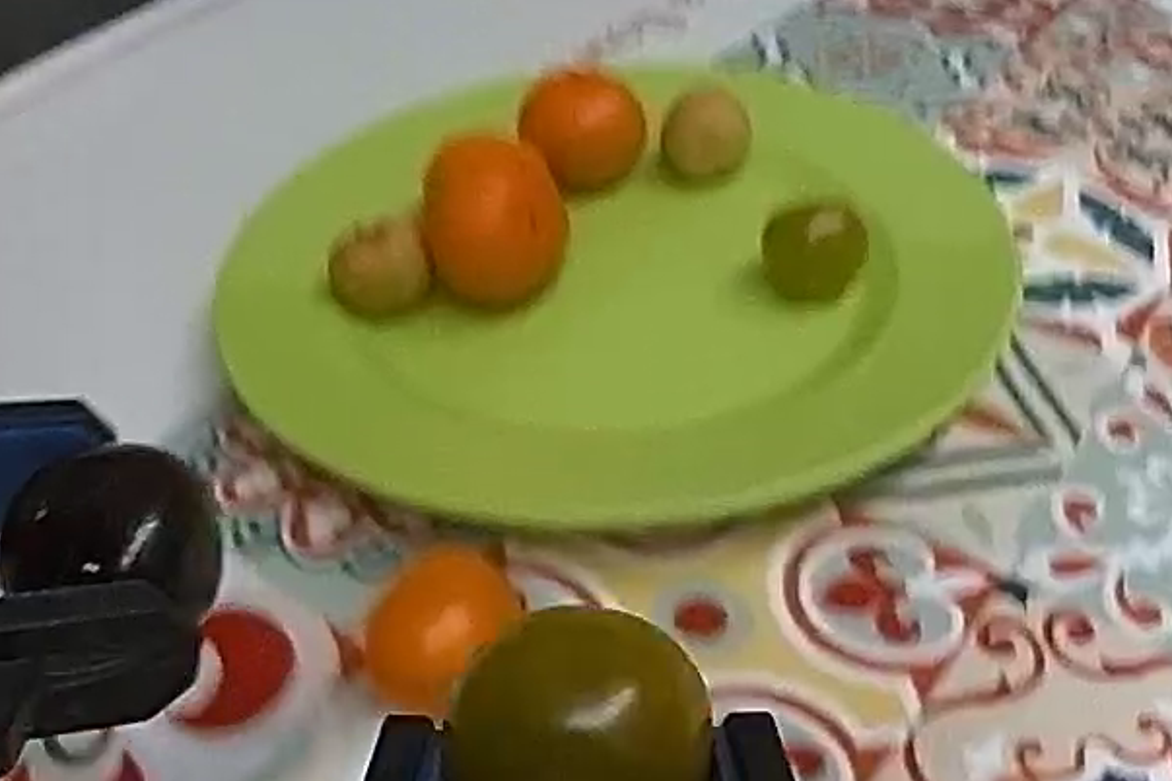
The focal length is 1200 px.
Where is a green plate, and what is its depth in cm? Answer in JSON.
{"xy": [659, 389], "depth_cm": 30.1}
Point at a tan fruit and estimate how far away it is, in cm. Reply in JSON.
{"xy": [704, 125], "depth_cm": 36.3}
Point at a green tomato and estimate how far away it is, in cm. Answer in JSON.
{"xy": [584, 713], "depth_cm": 11.1}
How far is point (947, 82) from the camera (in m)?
0.438
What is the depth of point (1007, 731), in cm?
22.1
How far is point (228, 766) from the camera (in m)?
0.229
